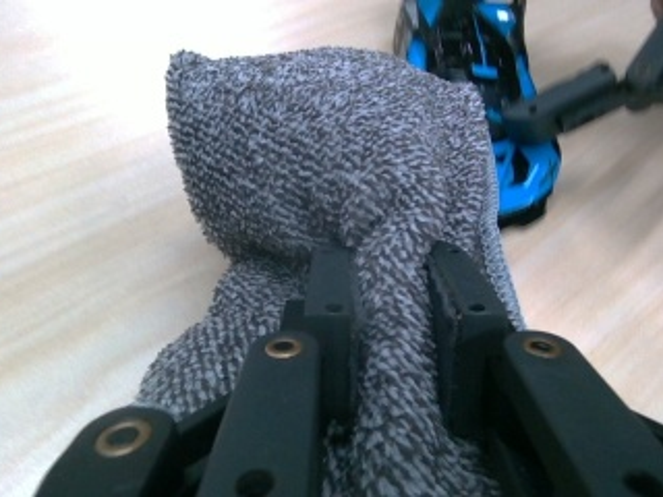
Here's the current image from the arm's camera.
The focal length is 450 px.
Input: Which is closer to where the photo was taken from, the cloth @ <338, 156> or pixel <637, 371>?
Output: The cloth @ <338, 156>.
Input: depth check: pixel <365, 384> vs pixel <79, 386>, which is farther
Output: Pixel <79, 386>.
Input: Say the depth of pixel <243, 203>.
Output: 9.0 cm.
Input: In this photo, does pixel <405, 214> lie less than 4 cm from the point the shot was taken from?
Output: Nope.
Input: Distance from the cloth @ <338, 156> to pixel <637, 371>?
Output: 15.0 cm.
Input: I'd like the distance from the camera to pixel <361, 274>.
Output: 8.0 cm.
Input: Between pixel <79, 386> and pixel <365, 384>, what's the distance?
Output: 10.8 cm.
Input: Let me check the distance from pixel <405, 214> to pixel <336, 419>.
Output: 3.7 cm.
